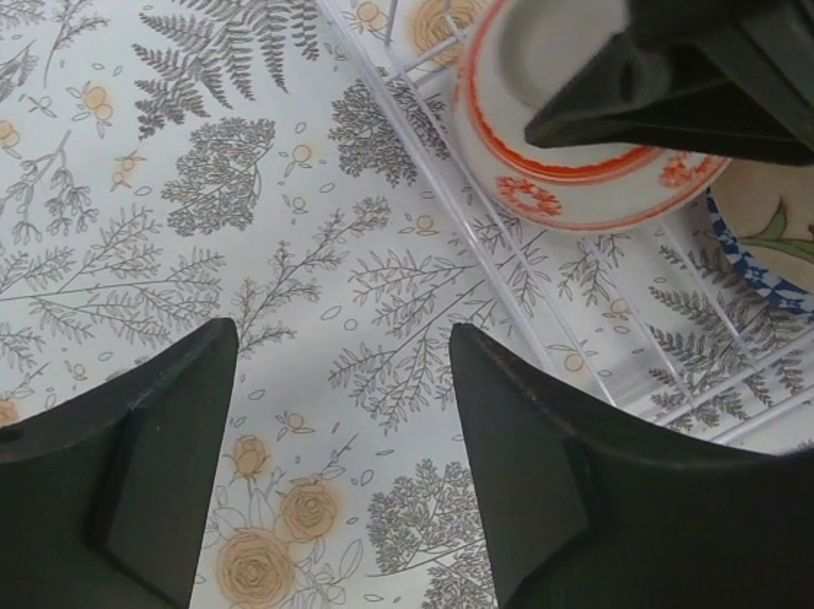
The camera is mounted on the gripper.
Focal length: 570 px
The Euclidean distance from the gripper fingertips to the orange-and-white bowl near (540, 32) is 12.2 centimetres.
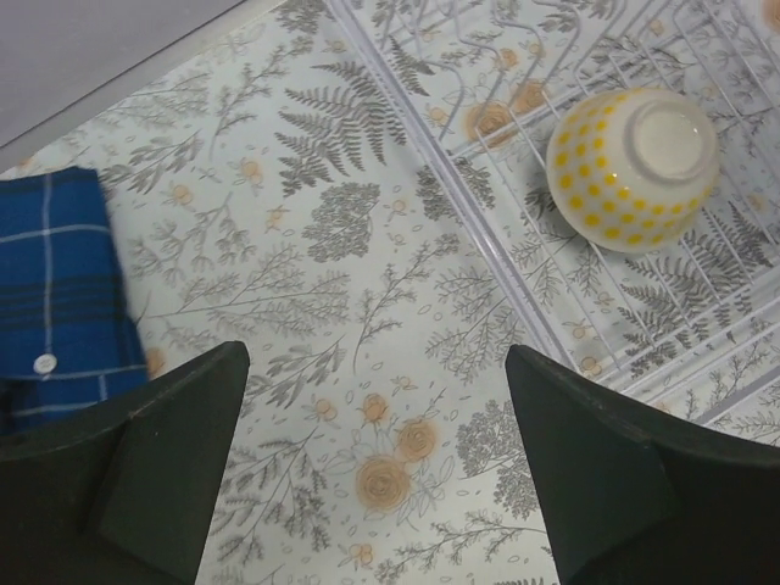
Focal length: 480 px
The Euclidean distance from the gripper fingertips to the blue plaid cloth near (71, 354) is 27.9 centimetres.
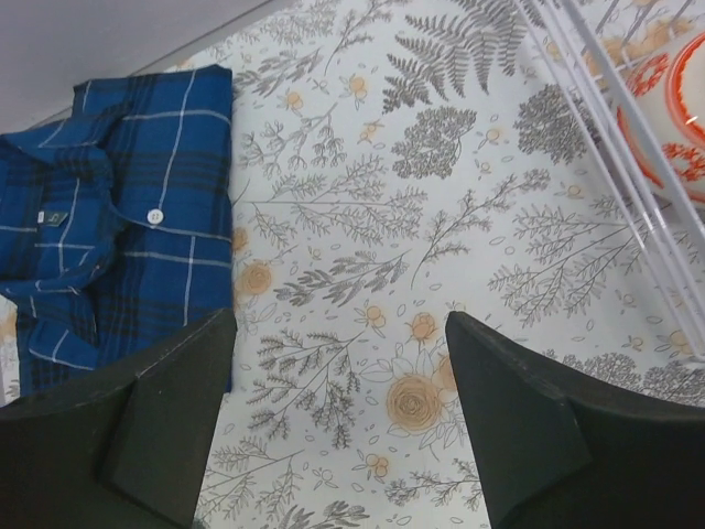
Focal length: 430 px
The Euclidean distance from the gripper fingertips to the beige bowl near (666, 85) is 23.6 centimetres.
